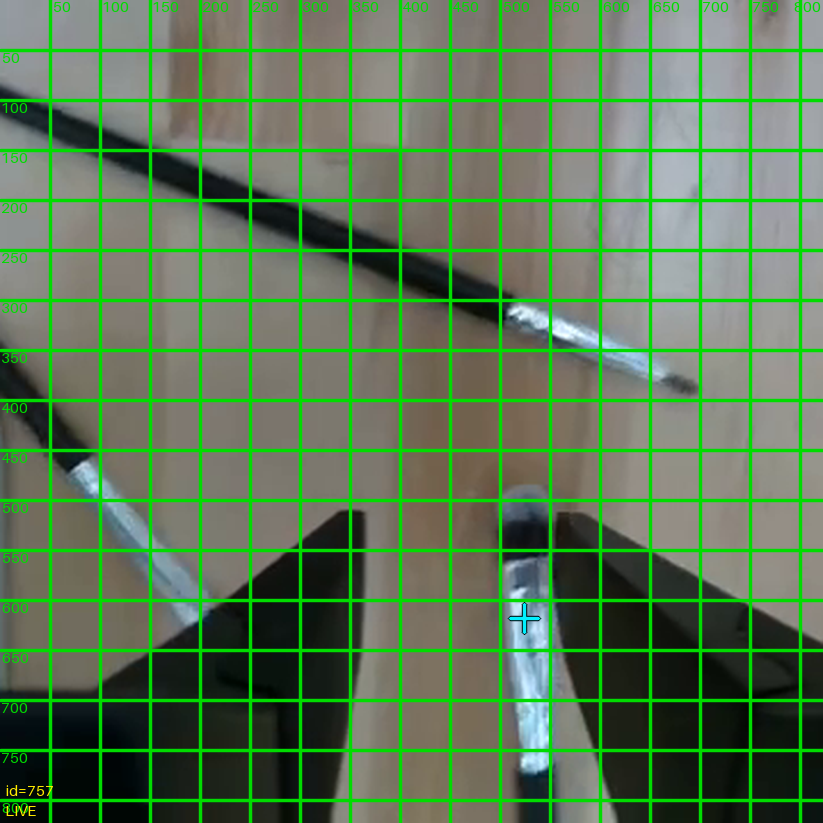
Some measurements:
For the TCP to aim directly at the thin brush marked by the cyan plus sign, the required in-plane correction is 0.01 m to the right and 0.03 m down.
